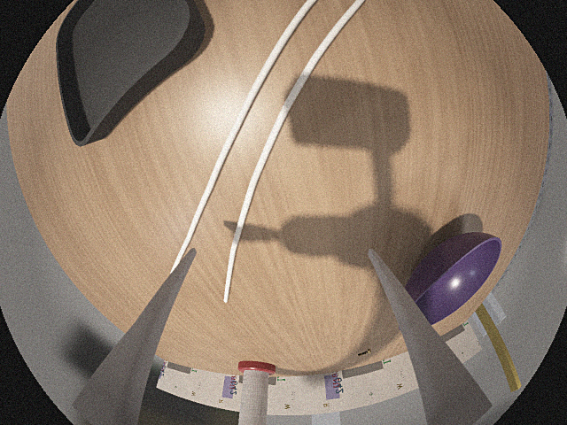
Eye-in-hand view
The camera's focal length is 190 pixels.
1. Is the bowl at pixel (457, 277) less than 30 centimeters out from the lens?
Yes
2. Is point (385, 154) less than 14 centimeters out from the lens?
Yes
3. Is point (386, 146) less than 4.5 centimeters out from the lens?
No
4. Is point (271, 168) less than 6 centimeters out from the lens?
No
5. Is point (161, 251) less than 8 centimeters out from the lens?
No
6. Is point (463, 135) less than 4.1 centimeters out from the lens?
No
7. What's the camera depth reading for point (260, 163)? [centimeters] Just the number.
10.8
